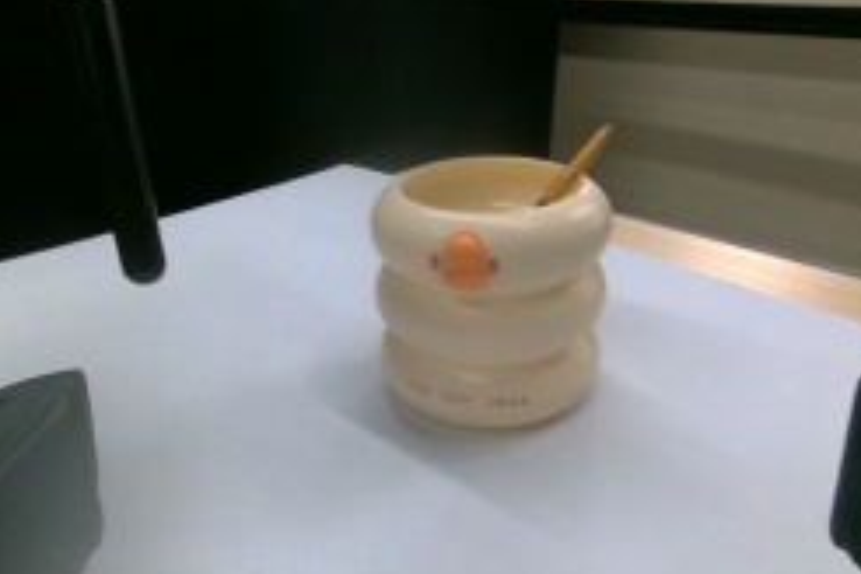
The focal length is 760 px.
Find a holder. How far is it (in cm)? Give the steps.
Pixel: (495, 295)
Edge pixels: (379, 300), (602, 278)
Size in the image = sqrt((602 - 379)**2 + (300 - 278)**2) = 224 px
True size ~ 9.5 cm
Depth = focal length * true size / size in the image = 760 * 9.5 / 224 = 32.2 cm
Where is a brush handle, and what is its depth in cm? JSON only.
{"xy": [120, 120], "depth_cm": 19.1}
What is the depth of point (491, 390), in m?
0.32
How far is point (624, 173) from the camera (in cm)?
169.6
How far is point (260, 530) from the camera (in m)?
0.29
